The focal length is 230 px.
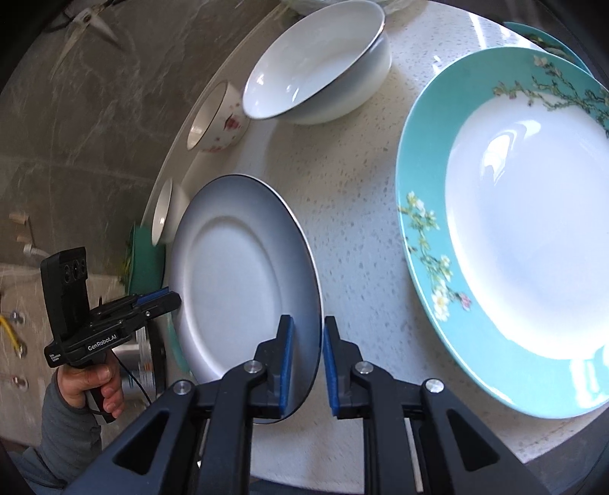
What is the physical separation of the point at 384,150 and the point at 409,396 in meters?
0.15

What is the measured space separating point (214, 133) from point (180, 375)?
1.413 ft

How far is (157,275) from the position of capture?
0.46m

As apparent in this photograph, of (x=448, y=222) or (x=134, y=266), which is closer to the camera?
(x=448, y=222)

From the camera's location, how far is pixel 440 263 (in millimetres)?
101

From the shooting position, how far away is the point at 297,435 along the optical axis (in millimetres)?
175

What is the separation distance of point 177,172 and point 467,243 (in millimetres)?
531

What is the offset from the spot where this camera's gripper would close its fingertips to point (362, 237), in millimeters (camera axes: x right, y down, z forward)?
(38, -55, 27)

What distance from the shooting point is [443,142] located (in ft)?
0.34

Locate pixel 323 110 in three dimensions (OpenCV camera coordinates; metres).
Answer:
(0.013, -0.109, 0.139)

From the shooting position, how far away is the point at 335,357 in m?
0.09

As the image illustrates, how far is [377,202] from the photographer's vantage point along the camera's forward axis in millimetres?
150

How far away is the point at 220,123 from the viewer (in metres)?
0.24

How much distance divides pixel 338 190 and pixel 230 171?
0.19m

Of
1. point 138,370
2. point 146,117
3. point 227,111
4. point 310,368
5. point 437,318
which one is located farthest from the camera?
point 138,370

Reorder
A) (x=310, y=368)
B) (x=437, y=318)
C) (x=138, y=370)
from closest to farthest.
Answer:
(x=437, y=318) < (x=310, y=368) < (x=138, y=370)

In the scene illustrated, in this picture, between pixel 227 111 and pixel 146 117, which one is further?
pixel 146 117

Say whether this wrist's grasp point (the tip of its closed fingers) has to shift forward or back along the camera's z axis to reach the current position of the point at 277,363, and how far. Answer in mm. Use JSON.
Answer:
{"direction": "back", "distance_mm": 42}

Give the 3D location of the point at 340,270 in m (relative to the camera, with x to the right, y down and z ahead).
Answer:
(0.025, 0.005, 0.166)

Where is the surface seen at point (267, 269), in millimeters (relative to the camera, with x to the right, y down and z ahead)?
(-25, 3, 151)

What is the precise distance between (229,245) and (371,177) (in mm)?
119

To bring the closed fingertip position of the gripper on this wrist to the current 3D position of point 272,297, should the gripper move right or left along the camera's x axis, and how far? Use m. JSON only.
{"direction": "left", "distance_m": 0.022}

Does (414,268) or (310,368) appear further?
(310,368)

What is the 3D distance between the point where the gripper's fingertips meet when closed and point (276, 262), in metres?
0.04

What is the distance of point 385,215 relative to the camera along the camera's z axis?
0.15 meters

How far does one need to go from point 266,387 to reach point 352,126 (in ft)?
0.63

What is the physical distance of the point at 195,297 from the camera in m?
0.21
